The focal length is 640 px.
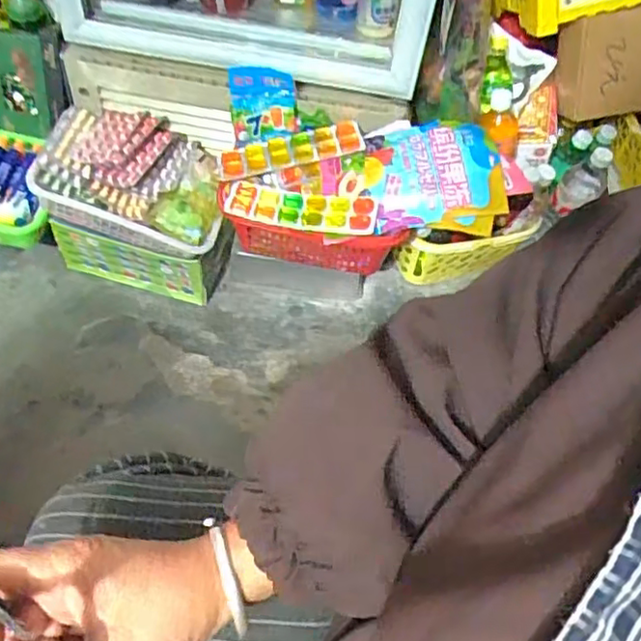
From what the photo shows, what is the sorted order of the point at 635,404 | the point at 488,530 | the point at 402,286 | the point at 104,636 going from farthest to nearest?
the point at 402,286, the point at 104,636, the point at 488,530, the point at 635,404

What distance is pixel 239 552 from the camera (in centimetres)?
31.9

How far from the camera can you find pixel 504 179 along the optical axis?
0.843 metres

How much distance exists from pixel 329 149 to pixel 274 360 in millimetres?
324

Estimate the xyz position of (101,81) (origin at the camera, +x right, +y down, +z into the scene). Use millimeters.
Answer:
(-321, -350, 939)

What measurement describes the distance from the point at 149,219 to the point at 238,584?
0.700 metres

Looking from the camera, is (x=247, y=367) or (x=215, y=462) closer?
(x=215, y=462)

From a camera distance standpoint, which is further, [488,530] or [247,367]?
[247,367]

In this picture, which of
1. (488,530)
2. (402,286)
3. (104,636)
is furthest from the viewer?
(402,286)

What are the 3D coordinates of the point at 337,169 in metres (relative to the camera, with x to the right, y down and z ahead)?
(0.024, -0.212, 0.899)

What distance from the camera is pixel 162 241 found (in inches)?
36.00

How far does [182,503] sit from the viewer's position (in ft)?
1.334

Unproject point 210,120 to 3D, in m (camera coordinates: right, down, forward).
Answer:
(-0.165, -0.302, 0.967)

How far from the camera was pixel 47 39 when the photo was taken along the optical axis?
0.927m

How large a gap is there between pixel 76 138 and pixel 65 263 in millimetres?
195

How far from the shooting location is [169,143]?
96.5cm

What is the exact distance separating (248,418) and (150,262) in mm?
276

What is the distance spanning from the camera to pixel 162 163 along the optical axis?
3.081 ft

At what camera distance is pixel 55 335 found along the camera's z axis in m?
0.924

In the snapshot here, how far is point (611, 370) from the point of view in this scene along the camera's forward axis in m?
0.214

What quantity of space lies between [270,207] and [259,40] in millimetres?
240

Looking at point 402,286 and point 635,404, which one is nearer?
point 635,404

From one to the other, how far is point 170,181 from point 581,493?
2.738 ft
